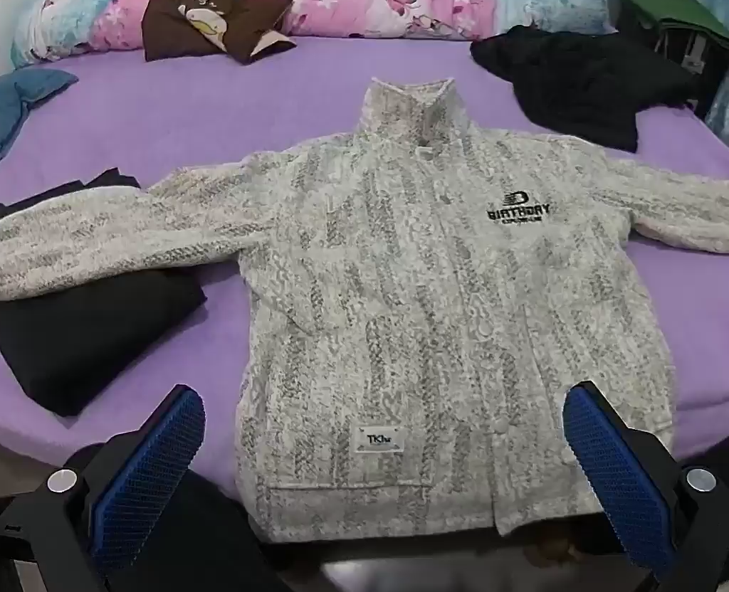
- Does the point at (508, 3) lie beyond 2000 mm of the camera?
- No.
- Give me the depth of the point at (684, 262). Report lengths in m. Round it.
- 0.53 m.
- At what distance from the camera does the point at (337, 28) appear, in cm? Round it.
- 100 cm.
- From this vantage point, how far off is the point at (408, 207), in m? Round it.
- 0.60 m.
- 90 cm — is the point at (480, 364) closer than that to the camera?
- Yes.
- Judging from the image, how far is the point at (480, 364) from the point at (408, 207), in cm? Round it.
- 25 cm.
